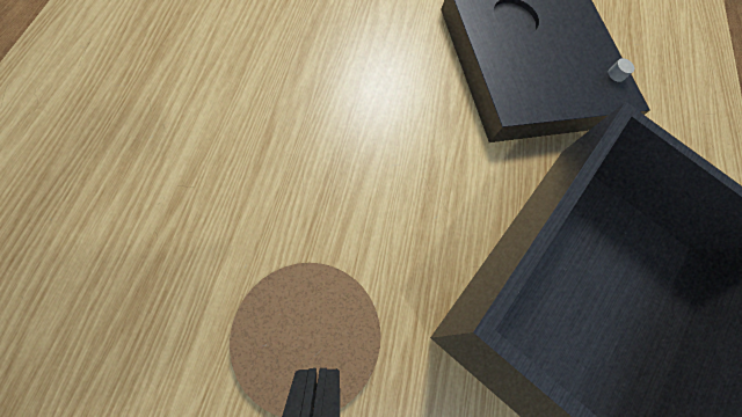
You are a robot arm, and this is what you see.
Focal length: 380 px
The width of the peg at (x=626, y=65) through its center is 1.6 centimetres.
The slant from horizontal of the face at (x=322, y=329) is 0 deg.
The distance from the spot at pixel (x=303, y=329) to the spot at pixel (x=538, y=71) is 29.1 centimetres.
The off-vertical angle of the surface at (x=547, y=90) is 90 deg.
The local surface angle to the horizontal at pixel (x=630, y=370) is 0 deg.
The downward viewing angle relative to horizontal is 67 deg.
